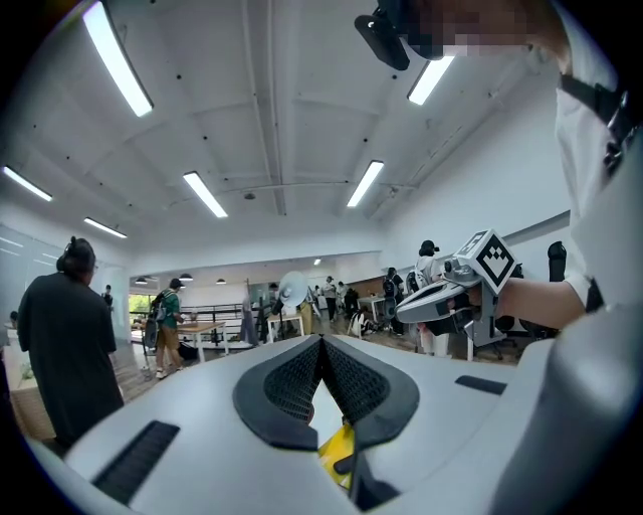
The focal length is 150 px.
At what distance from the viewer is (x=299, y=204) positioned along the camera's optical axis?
12.541ft

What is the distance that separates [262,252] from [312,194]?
6.237ft

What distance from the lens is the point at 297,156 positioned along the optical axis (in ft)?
7.748

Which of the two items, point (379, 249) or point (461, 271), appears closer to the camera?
point (461, 271)

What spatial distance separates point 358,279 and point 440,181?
14.418 feet

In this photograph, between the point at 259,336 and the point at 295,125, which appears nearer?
the point at 295,125

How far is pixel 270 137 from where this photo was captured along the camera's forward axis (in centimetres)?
183.3

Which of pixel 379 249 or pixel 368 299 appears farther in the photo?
pixel 368 299

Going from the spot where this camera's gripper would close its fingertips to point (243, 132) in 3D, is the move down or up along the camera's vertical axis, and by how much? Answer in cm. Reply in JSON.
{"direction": "up", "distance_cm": 202.9}

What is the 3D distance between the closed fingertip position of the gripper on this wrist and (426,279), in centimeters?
208.4

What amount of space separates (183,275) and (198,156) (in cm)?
480.8

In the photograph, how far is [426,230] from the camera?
9.349ft

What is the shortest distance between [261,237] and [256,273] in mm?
2075

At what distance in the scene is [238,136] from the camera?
1.836 meters

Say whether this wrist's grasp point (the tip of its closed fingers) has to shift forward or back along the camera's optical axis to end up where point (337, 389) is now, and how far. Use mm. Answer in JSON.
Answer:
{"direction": "back", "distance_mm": 25}

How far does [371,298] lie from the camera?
190.01 inches

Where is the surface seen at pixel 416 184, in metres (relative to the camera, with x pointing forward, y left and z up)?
(2.909, -2.158, 1.705)

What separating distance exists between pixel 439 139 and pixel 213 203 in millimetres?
4030

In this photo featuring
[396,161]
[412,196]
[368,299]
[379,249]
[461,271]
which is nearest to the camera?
[461,271]

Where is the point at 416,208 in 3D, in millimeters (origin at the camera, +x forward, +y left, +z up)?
(3057, -2184, 1171)

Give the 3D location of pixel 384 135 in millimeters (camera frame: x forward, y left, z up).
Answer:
(1977, -1036, 2045)

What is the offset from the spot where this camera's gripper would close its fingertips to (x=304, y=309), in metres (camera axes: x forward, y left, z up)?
(3.665, 0.423, -1.219)

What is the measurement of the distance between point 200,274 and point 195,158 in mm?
4795

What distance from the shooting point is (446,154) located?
1.953 m

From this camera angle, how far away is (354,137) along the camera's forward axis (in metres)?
2.072

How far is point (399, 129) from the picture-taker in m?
1.822

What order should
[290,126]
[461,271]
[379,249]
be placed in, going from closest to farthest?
[461,271]
[290,126]
[379,249]
